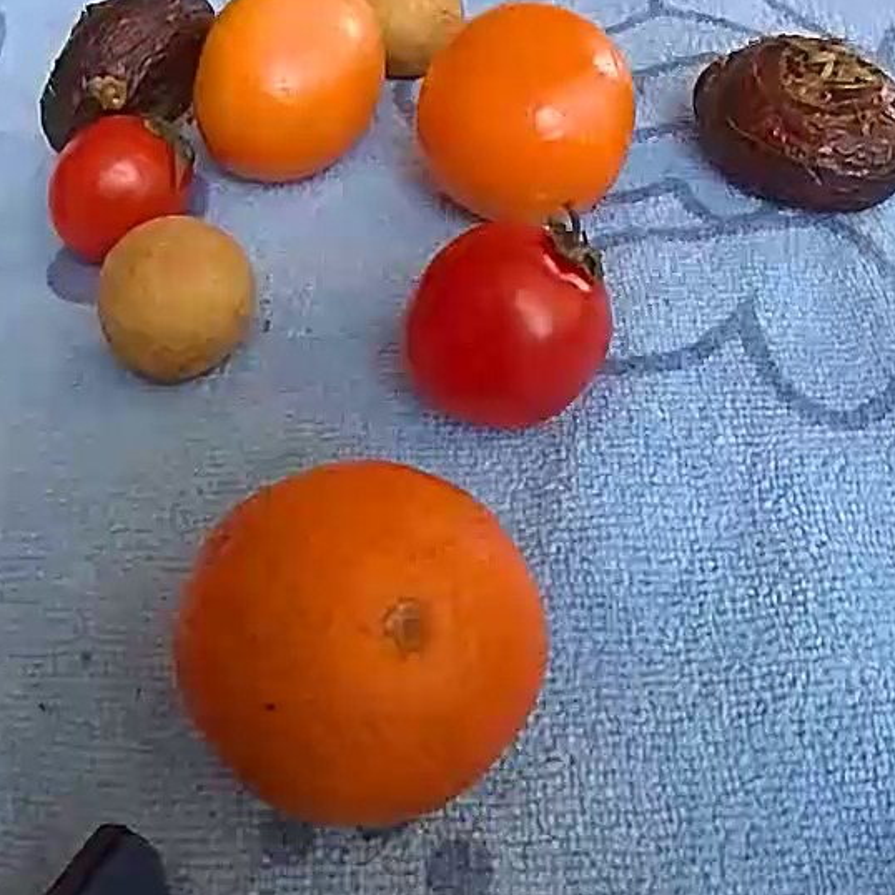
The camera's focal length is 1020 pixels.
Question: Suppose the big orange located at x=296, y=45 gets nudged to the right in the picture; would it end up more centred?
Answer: yes

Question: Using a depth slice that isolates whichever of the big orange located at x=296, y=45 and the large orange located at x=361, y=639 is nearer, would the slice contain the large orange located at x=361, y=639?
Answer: yes

